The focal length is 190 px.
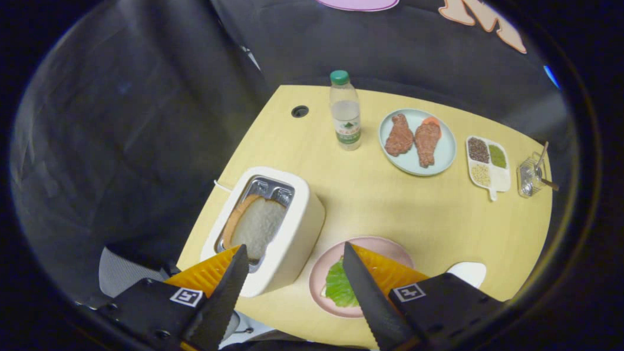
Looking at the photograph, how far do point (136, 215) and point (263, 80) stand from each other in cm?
86.2

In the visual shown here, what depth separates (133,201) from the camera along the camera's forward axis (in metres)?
0.488

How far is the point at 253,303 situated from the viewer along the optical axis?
339 mm

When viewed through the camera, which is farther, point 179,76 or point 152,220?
point 152,220

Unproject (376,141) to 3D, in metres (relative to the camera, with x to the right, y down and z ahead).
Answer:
(0.172, -0.104, 0.487)

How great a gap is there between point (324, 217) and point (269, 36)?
71.1cm

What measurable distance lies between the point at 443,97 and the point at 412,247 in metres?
0.588

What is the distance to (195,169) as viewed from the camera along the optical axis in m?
0.688

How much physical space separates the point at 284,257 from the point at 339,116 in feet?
1.005

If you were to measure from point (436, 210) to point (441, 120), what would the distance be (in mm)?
322

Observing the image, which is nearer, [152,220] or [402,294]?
[402,294]

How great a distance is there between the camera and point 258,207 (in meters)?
0.238

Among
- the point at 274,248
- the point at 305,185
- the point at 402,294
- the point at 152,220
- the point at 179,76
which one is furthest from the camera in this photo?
the point at 152,220

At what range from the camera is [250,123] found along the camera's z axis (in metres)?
0.827

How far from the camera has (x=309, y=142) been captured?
0.534 m

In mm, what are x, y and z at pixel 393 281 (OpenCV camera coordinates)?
(47, 68, 85)

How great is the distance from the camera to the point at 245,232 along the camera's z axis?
0.222 metres

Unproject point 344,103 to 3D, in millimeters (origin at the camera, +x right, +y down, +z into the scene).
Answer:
(63, -153, 337)

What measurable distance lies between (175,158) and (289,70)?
1.978ft

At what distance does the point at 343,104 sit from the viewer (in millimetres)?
339

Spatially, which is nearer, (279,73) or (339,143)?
(339,143)

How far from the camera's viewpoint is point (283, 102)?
2.169 ft

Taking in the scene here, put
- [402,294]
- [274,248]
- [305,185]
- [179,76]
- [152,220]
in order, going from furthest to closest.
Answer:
[152,220] → [179,76] → [305,185] → [274,248] → [402,294]
